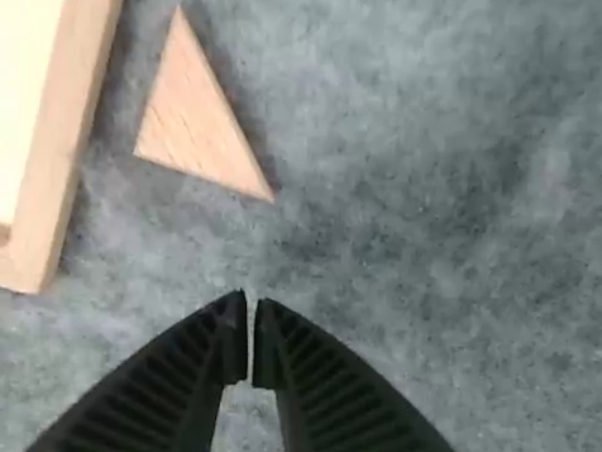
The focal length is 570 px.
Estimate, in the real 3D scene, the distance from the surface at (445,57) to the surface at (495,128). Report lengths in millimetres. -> Roughly 21 millimetres in a straight line.
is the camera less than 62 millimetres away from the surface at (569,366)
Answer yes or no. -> No
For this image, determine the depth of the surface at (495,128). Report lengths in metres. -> Roughly 0.139 metres from the viewpoint.
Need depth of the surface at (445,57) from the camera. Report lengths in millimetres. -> It's 136 millimetres away.
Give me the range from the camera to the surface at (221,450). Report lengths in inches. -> 5.9 inches.
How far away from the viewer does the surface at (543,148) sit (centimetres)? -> It's about 14.0 centimetres away.
